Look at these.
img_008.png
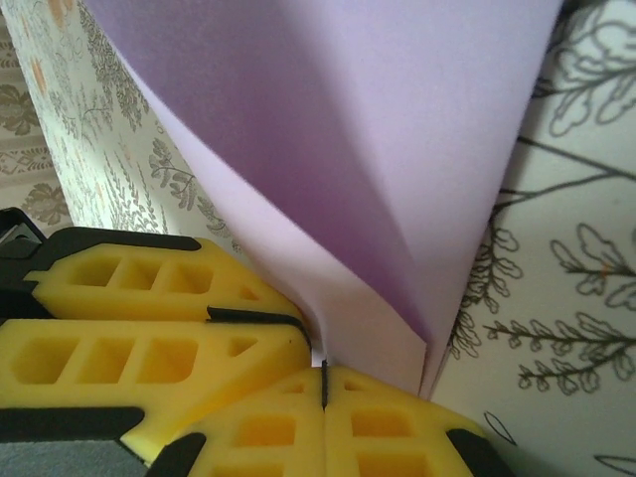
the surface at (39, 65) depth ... 35.0 centimetres
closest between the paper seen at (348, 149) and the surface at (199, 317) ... the paper seen at (348, 149)
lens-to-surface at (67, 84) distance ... 26.7 centimetres
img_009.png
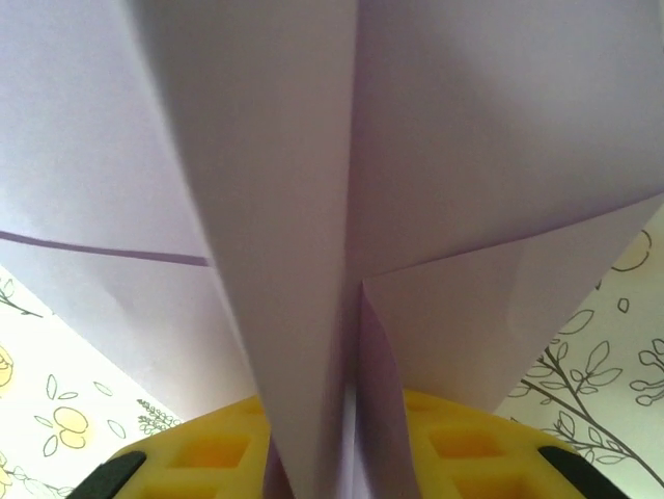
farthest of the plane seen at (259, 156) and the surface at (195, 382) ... the surface at (195, 382)
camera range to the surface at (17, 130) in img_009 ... 7.7 centimetres
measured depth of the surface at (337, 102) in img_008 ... 6.2 centimetres
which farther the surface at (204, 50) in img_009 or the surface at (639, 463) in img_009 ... the surface at (639, 463) in img_009
